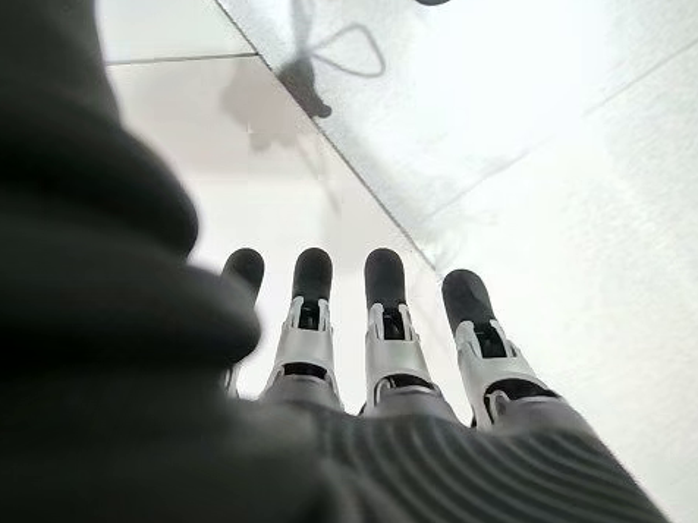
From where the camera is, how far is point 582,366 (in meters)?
0.67

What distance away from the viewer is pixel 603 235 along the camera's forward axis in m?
0.59

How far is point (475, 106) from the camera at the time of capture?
55.7cm

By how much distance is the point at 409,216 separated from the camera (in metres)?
0.62

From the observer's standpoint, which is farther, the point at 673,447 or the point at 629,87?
the point at 673,447

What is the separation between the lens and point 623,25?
498mm

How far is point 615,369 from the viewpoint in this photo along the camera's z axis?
26.11 inches

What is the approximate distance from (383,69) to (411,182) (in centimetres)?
15.0

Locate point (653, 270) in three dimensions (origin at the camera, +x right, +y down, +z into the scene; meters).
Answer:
(0.386, 0.011, 0.598)

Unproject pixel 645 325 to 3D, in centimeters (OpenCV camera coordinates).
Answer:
(39.6, 8.6, 63.0)

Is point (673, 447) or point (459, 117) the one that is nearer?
point (459, 117)

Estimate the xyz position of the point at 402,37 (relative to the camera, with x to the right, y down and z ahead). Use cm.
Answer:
(6.5, -27.4, 53.8)

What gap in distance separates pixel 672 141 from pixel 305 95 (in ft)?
1.44

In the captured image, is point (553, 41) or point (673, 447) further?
point (673, 447)

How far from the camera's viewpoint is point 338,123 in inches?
23.23

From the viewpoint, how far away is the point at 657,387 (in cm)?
66.3

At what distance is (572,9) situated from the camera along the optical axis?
19.65 inches

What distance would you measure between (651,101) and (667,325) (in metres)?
0.30

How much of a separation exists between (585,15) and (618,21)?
1.32 inches

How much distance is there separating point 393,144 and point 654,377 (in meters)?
0.49

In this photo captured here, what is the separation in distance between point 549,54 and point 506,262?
26.1 centimetres
